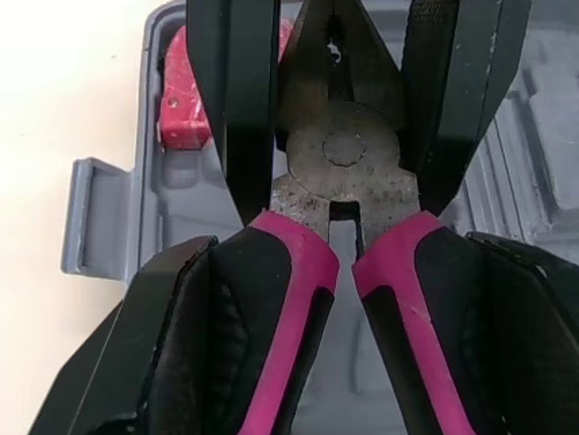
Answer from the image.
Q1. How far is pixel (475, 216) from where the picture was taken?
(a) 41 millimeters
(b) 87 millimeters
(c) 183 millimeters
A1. (c)

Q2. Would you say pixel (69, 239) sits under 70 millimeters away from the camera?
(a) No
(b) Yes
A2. (a)

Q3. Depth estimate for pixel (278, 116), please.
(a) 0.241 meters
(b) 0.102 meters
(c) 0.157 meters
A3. (b)

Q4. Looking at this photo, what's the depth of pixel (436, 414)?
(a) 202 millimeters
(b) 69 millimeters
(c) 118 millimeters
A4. (b)

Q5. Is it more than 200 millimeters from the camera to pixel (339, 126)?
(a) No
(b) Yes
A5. (a)

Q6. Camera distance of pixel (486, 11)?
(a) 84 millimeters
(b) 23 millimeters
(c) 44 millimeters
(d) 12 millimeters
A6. (a)

